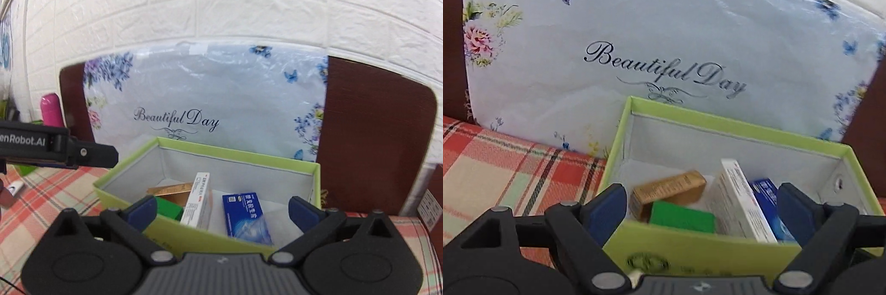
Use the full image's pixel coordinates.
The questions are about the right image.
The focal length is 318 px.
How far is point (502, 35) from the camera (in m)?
0.288
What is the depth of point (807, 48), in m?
0.325
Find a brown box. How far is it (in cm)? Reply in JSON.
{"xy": [669, 191], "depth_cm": 31.5}
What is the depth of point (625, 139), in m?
0.329
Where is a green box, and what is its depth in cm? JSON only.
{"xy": [682, 217], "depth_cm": 28.7}
